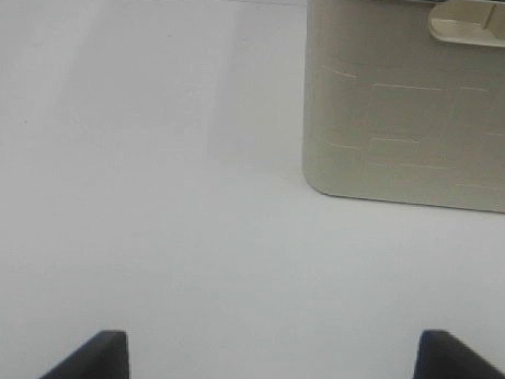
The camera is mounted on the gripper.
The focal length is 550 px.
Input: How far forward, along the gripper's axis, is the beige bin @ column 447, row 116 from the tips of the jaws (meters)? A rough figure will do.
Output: 0.28 m
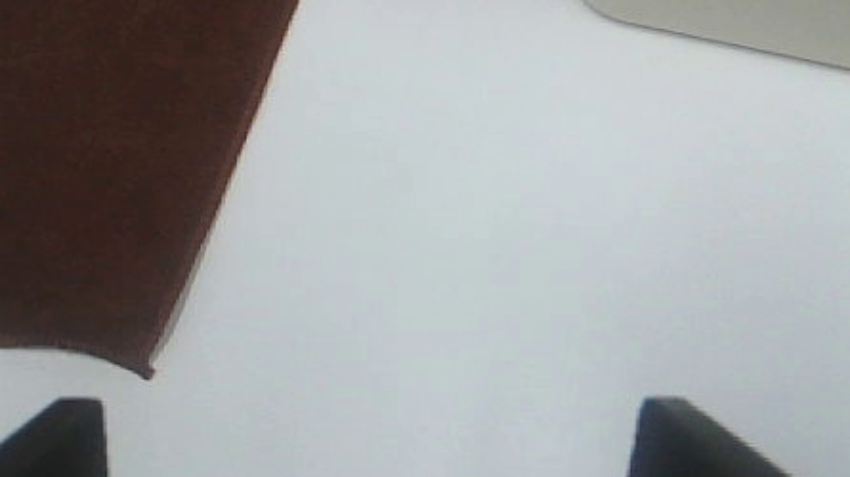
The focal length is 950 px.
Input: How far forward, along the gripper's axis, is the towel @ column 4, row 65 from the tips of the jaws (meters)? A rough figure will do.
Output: 0.31 m
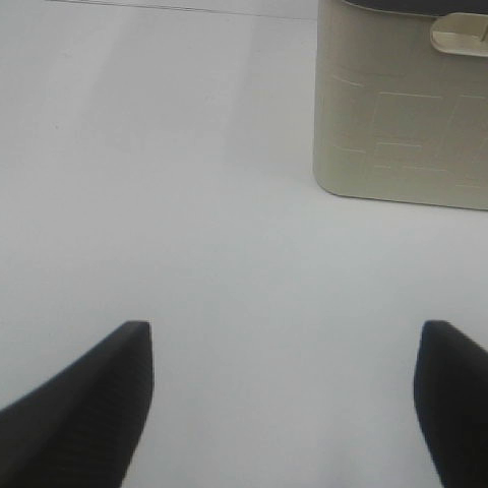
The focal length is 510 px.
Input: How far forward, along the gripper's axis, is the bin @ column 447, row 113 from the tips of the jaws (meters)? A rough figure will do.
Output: 0.28 m
